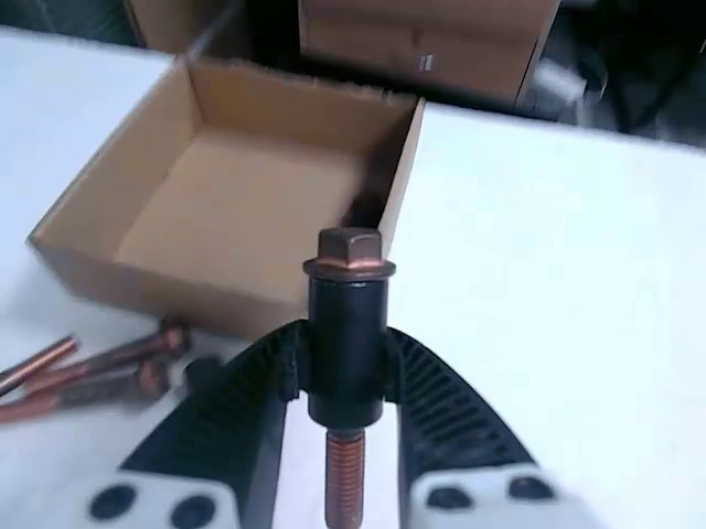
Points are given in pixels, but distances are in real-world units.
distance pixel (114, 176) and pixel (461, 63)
105.4 centimetres.
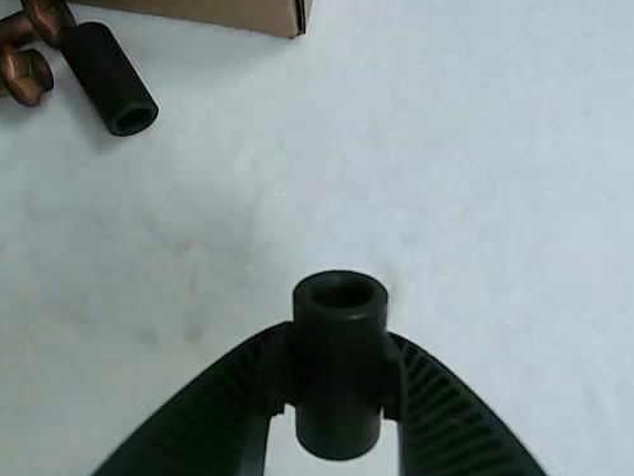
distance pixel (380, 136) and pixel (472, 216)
4.3 centimetres.
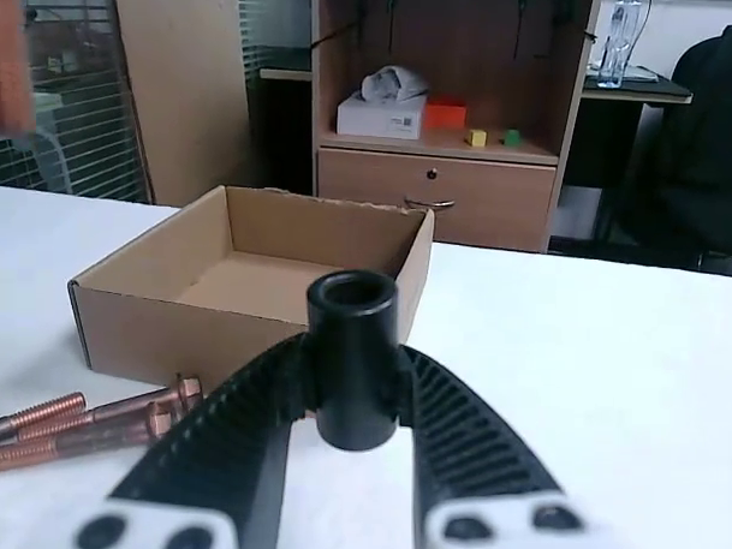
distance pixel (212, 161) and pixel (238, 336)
129.4 centimetres.
